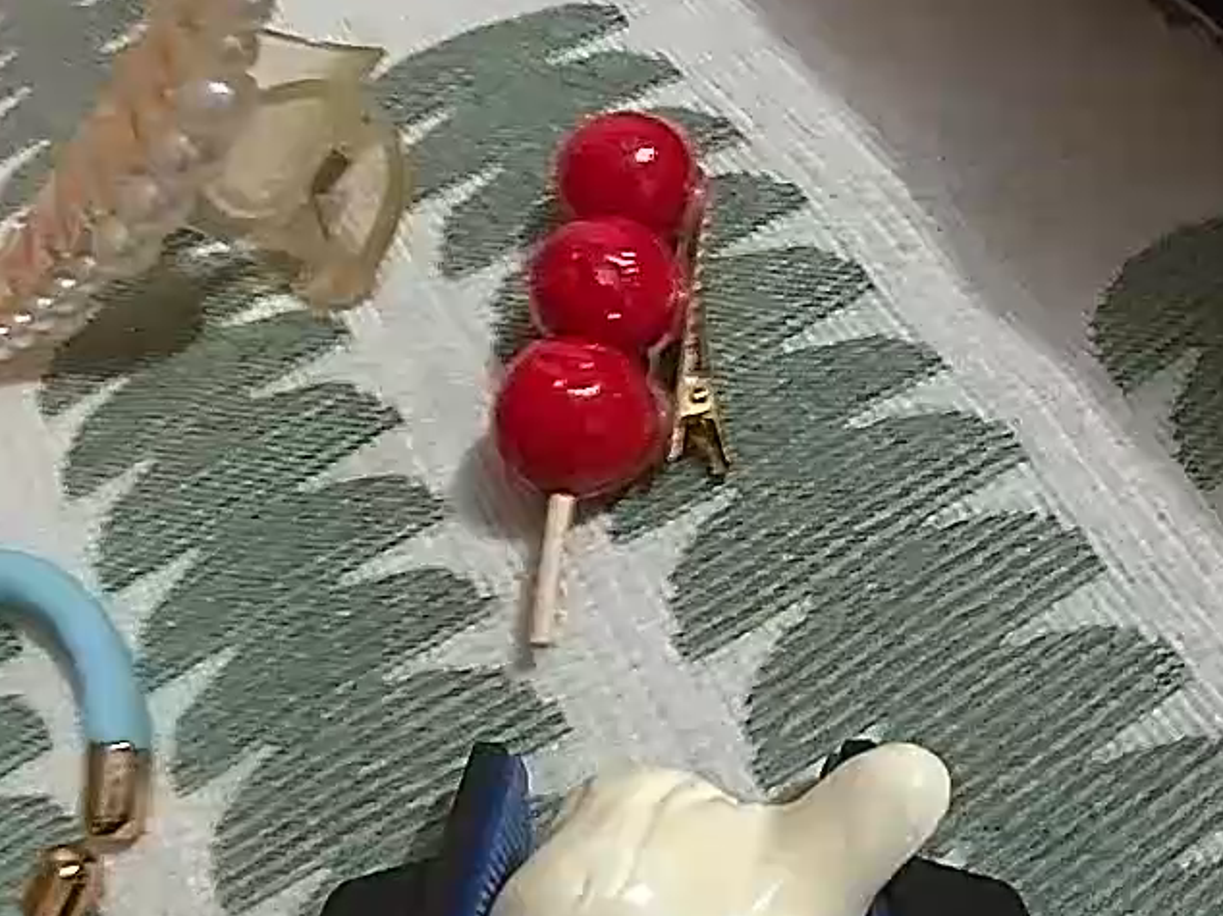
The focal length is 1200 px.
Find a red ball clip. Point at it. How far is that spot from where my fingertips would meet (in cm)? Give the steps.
Where the fingertips would meet: at (682, 813), depth ≈ 12.9 cm
Red ball clip: at (606, 297), depth ≈ 14.0 cm
Forward = object depth − fingertip depth = 14.0 − 12.9 = 1.1 cm
Right of the fingertips ≈ -0.9 cm
Down from the fingertips ≈ -5.8 cm
Straight-line distance = √(forward² + right² + down²) = √(1.1² + (-0.9)² + (-5.8)²) = 6.0 cm
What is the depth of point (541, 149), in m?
0.171
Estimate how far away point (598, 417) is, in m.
0.133
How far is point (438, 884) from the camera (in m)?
0.093
